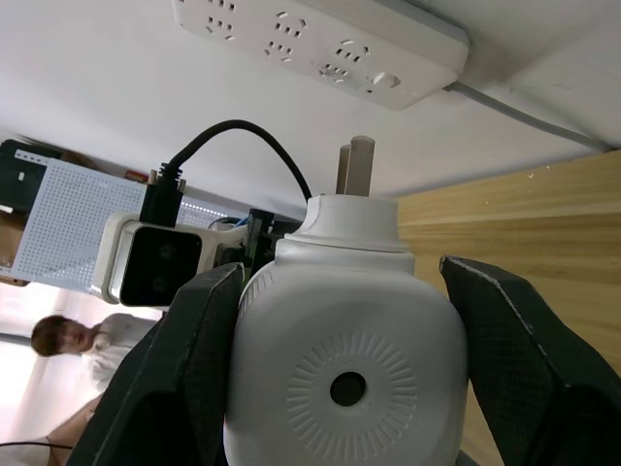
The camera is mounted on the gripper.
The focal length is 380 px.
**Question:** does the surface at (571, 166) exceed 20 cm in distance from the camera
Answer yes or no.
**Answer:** yes

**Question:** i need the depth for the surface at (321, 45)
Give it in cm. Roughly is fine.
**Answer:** 24 cm

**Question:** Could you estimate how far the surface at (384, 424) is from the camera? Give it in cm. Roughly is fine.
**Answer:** 8 cm

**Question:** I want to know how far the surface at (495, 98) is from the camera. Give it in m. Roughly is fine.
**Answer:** 0.29 m

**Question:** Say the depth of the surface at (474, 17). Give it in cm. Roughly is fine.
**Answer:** 22 cm

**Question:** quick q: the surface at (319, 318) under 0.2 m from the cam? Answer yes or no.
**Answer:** yes

